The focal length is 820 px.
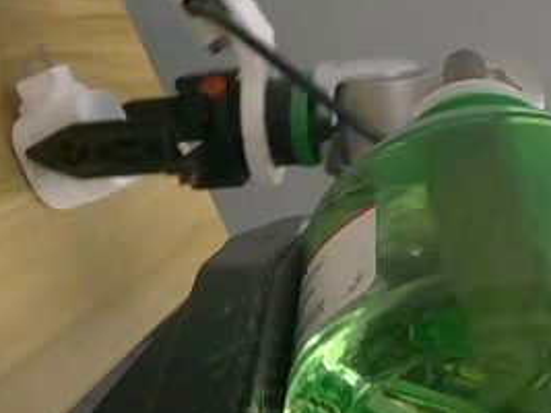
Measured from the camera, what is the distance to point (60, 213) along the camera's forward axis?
0.424 meters

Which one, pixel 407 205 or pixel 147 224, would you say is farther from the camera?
pixel 147 224

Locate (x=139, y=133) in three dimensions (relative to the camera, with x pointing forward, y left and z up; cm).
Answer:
(39.7, 6.2, 3.5)

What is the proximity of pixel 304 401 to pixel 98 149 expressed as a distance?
343 millimetres

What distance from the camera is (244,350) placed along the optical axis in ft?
0.232

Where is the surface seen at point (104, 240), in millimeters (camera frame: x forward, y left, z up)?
(451, 88, -17)

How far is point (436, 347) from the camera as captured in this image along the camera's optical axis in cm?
6.9

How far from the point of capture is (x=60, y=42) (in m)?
0.498

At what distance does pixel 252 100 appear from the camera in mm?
374

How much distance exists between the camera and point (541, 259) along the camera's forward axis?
0.066m

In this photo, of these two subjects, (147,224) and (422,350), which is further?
(147,224)

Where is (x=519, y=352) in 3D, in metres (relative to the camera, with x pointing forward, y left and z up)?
(0.067, -0.021, -0.012)

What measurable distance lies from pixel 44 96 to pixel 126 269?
0.336ft

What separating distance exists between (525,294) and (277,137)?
1.027 ft

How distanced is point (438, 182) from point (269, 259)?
19 mm

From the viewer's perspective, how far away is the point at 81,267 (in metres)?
0.421

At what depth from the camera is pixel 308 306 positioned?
0.076 metres

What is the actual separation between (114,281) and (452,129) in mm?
382

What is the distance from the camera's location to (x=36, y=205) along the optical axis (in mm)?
405
